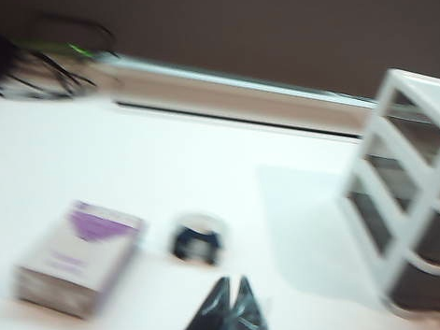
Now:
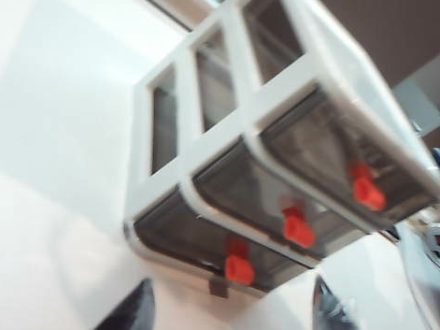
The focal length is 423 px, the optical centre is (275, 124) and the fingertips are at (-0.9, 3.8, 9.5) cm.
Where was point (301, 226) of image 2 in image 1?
out of view
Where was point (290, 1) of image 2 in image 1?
[419, 100]
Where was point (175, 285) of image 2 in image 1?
out of view
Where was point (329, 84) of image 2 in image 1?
out of view
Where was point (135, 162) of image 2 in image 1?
[366, 252]
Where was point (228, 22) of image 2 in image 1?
[382, 130]
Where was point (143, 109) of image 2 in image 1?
[351, 212]
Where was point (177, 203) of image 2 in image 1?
[411, 270]
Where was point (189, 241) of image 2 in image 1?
[431, 296]
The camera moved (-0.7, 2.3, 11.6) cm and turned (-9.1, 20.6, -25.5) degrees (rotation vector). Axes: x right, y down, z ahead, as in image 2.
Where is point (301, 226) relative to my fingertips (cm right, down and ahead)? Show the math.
Match in image 1: out of view, so can't triangulate
Estimated depth ~ 24.9 cm
Right of the camera = (x - centre x) * depth / focal length = (301 - 275) * 24.9 / 423 = 1.5 cm
Down from the camera = (y - centre y) * depth / focal length = (226 - 124) * 24.9 / 423 = 6.0 cm
From the fingertips = (right, down, depth) - fingertips = (1.5, 6.0, 24.9) - (-0.9, 3.8, 9.5) = (2.4, 2.2, 15.4) cm
Would the fingertips close on that exact spot? no
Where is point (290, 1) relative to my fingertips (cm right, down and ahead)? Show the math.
Match in image 1: (419, 100)
Lens distortion: small
Corrected for the turn = (419, 100) rotated by (9.1, -20.6, 25.5) degrees = (278, 66)
Shift in y = 66 - 1 = 65 px
Pixels from centre = 66 - 124 = -58 px
Depth = (focal length * move down - pixels from centre * move ahead) / shift = (423 * 2.3 - (-58) * 11.6) / 65 = (972.9 - (-672.8)) / 65 = 1645.7 / 65 = 25.3 cm
Right of the camera = (x - centre x) * depth / focal length = (290 - 275) * 25.3 / 423 = 0.9 cm
Down from the camera = (y - centre y) * depth / focal length = (1 - 124) * 25.3 / 423 = -7.4 cm
From the fingertips = (right, down, depth) - fingertips = (0.9, -7.4, 25.3) - (-0.9, 3.8, 9.5) = (1.8, -11.2, 15.8) cm
Would the fingertips close on that exact spot? no
